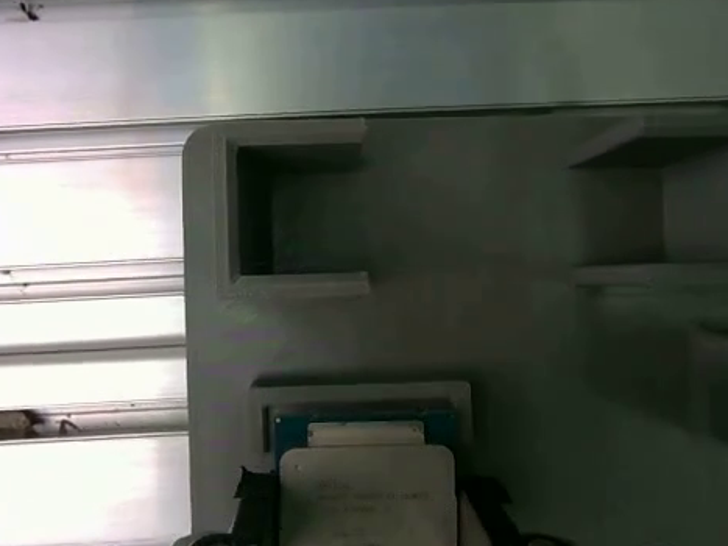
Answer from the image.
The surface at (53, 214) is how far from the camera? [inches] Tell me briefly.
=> The surface at (53, 214) has a depth from the camera of 6.6 inches.
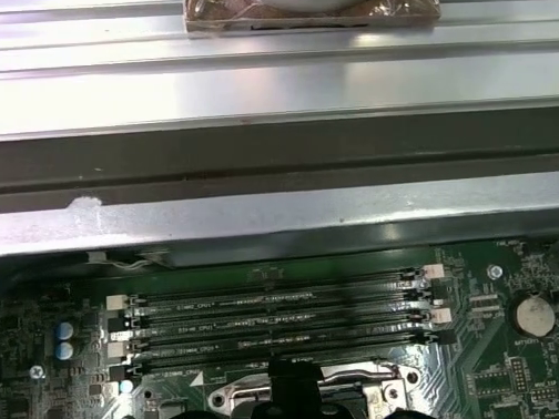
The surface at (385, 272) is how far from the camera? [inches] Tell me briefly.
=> The surface at (385, 272) has a depth from the camera of 8.9 inches.
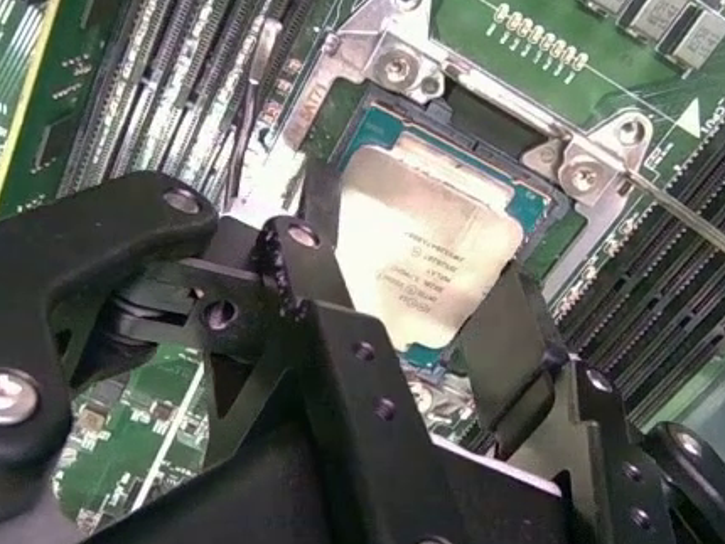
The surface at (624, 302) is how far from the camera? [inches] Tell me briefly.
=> The surface at (624, 302) has a depth from the camera of 6.4 inches.
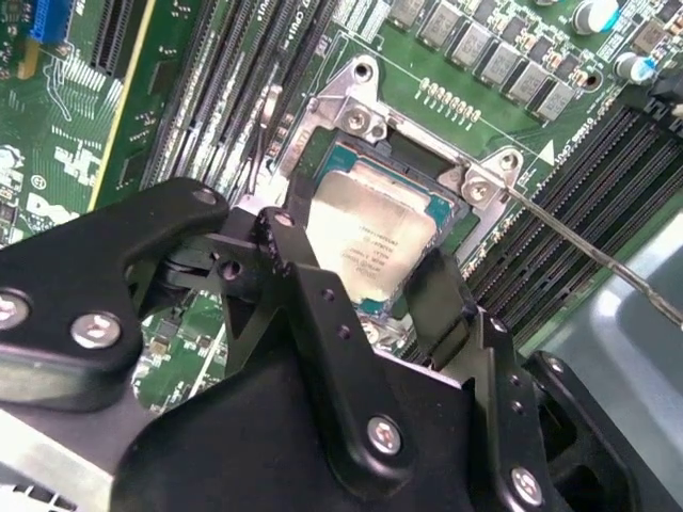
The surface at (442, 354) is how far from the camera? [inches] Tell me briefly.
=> The surface at (442, 354) has a depth from the camera of 4.8 inches.
